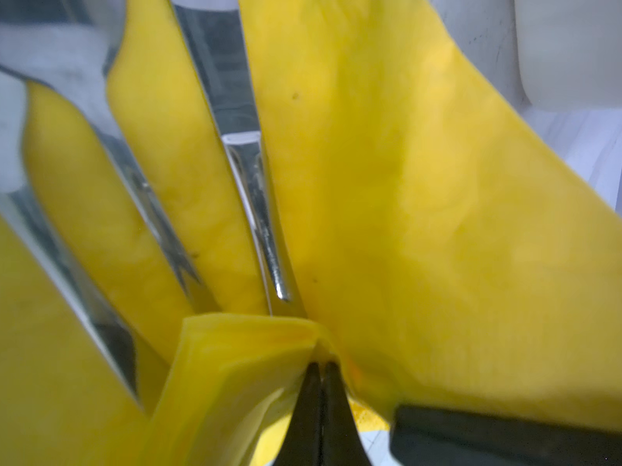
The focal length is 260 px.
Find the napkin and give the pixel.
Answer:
(240, 354)

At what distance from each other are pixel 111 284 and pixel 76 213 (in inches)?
0.66

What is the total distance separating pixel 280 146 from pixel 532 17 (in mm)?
159

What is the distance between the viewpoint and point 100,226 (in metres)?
0.06

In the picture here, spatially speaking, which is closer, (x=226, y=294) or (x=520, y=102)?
(x=226, y=294)

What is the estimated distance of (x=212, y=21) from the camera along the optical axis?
0.07 meters

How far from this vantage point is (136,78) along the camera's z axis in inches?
2.47

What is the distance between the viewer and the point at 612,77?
119mm

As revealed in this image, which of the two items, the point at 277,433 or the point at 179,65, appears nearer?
the point at 179,65

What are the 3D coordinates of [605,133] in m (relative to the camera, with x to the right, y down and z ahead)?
(0.332, -0.105, 0.276)

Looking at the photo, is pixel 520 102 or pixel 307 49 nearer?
pixel 307 49

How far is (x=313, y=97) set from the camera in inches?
3.22

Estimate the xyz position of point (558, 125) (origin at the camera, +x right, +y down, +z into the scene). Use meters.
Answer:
(0.199, -0.081, 0.200)

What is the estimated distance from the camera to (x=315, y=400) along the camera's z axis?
0.249 ft

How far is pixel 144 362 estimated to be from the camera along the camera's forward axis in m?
0.07

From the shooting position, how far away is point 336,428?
6.6 cm

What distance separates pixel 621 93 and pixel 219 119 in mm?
188
